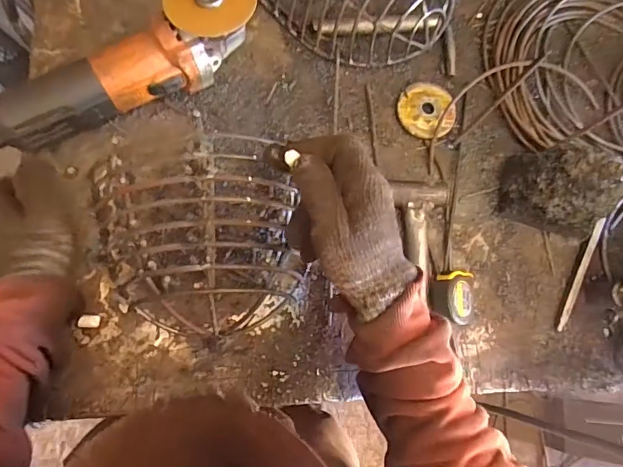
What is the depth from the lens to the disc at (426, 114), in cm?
54.6
